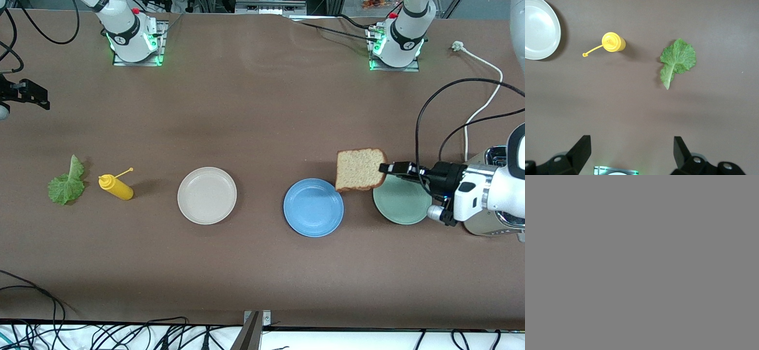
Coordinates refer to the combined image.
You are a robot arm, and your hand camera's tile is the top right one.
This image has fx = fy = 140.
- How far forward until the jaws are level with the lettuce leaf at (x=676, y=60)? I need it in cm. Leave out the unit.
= 33.2
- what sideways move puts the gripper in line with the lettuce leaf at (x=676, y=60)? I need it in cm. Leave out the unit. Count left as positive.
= -13.0
